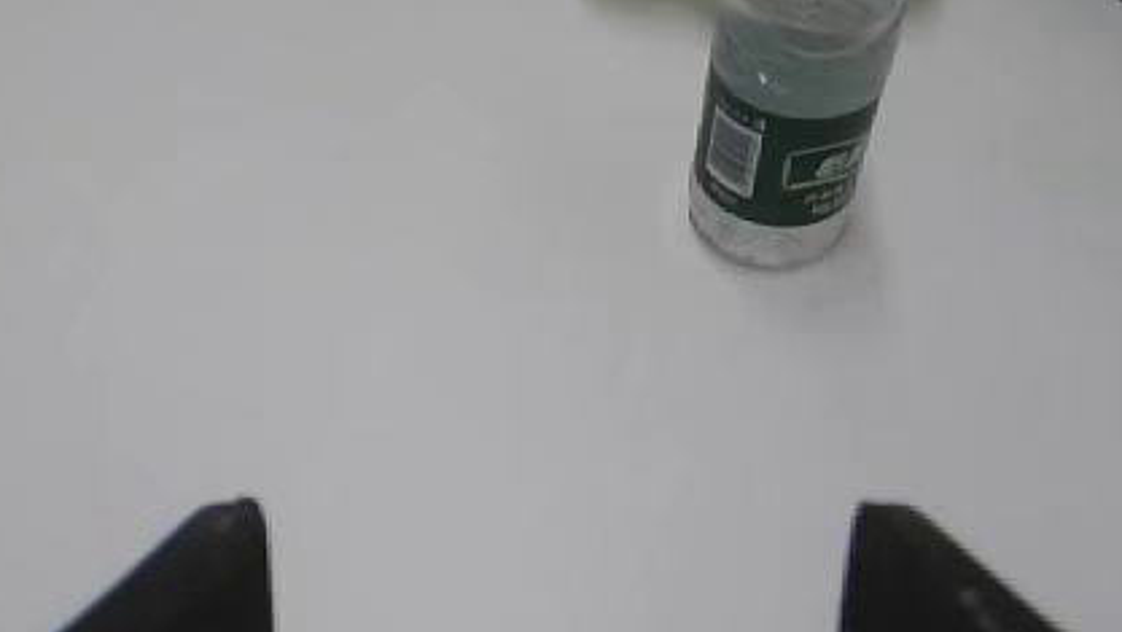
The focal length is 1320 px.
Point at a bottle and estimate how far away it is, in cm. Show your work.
Position in the image: (811, 14)
Edge pixels: (725, 1), (894, 44)
Size in the image = sqrt((894 - 725)**2 + (44 - 1)**2) = 174 px
Real size ~ 5.5 cm
Depth = focal length * real size / size in the image = 1320 * 5.5 / 174 = 41.7 cm
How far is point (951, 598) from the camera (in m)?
0.097
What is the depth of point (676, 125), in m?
0.532
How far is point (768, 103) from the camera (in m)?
0.425
